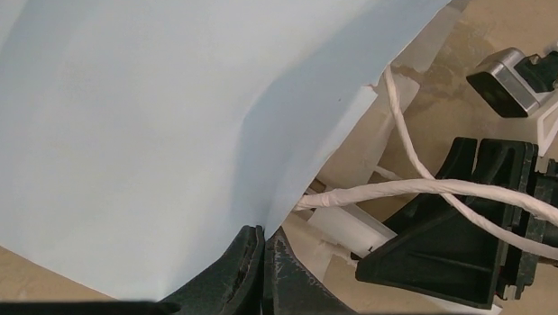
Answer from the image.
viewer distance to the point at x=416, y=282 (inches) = 9
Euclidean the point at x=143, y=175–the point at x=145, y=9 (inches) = 4
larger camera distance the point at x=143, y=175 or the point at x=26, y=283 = point at x=26, y=283
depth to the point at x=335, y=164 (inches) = 10
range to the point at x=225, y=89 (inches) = 8
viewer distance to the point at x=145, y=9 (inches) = 9
